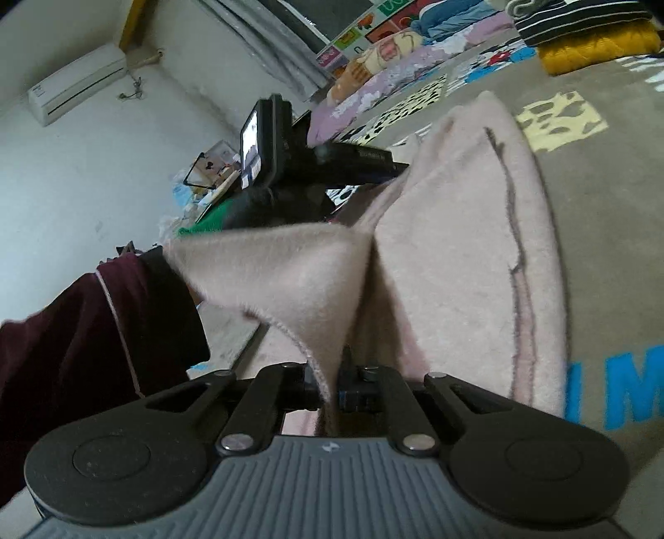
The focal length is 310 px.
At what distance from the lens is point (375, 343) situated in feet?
0.510

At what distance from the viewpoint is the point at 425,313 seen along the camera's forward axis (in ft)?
0.462

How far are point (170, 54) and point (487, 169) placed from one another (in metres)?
2.612

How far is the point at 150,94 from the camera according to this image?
1715mm

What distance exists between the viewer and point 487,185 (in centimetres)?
16.5

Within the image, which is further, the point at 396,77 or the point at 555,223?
the point at 396,77

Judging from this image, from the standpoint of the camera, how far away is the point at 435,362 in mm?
119

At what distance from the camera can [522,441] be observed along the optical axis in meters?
0.051

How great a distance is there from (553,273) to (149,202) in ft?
6.538

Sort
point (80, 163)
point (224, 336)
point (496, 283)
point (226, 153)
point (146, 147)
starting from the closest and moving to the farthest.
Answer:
1. point (496, 283)
2. point (224, 336)
3. point (80, 163)
4. point (146, 147)
5. point (226, 153)

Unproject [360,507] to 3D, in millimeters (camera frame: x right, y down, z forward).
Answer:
(5, 37, 40)

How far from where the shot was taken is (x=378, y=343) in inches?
6.07

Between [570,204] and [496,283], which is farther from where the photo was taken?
[570,204]

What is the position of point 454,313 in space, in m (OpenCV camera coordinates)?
(0.055, 0.015, 0.127)

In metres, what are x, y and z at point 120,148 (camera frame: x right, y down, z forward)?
(-1.357, -0.860, 1.549)

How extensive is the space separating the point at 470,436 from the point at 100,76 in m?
2.596

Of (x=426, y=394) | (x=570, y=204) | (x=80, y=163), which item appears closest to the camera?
(x=426, y=394)

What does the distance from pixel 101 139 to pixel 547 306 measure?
7.506 feet

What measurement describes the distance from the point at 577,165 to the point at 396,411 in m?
0.204

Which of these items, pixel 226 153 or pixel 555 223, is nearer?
pixel 555 223

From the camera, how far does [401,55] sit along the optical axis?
985 millimetres

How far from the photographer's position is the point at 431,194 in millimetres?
200

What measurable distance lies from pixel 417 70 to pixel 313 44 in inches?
33.21
